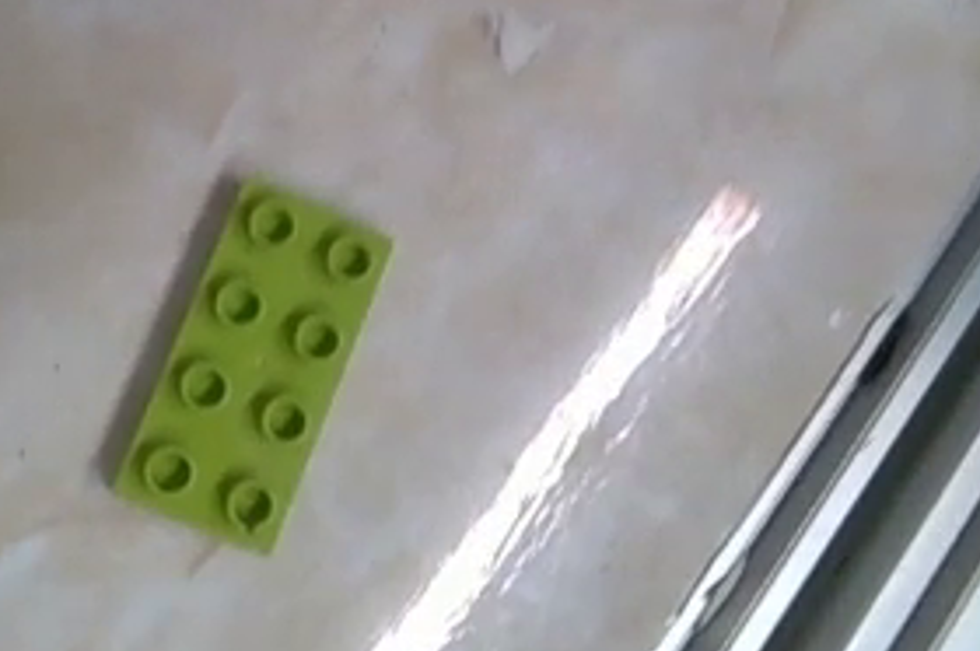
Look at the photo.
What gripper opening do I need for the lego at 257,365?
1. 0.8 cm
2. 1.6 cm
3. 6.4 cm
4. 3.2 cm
4
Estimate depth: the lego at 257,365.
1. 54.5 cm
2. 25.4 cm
2
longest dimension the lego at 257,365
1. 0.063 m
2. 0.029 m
1
